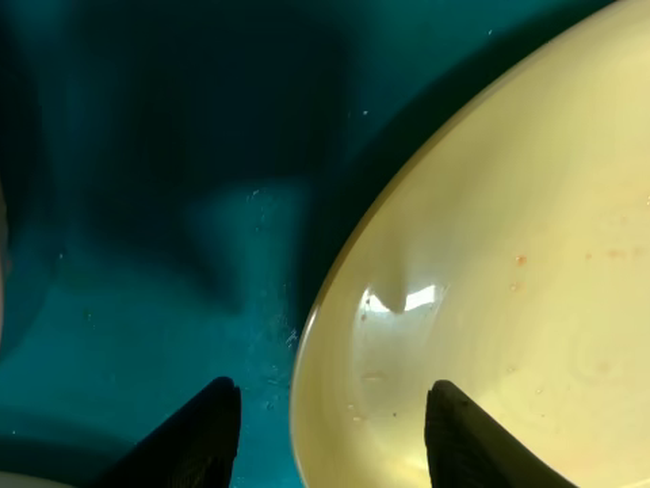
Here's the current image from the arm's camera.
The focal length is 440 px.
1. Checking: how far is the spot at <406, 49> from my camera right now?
About 9 centimetres.
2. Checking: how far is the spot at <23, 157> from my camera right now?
About 9 centimetres.
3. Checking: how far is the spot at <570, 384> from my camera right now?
About 13 centimetres.
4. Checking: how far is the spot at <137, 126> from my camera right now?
About 9 centimetres.
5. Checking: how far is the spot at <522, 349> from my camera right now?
About 12 centimetres.
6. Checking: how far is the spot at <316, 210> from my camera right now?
About 10 centimetres.
